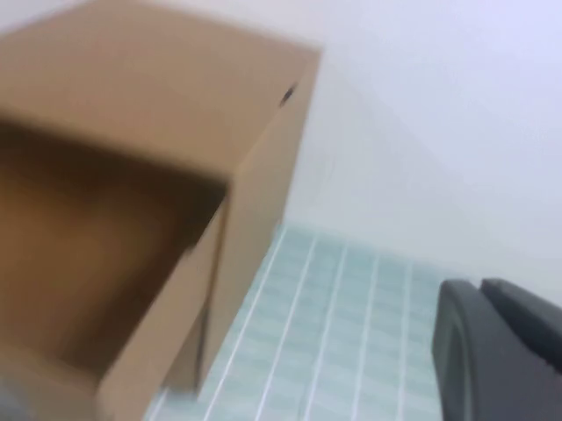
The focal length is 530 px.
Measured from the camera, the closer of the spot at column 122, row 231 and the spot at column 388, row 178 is the spot at column 122, row 231.
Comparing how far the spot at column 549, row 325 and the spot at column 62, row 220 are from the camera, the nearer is the spot at column 549, row 325.
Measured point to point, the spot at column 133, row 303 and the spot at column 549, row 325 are 41.6 cm apart.
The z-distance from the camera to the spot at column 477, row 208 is 73.1 cm.
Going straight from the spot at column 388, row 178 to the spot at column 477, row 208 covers 12.6 cm.
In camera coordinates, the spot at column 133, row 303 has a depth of 46.5 cm.
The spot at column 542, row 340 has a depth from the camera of 8.8 cm.
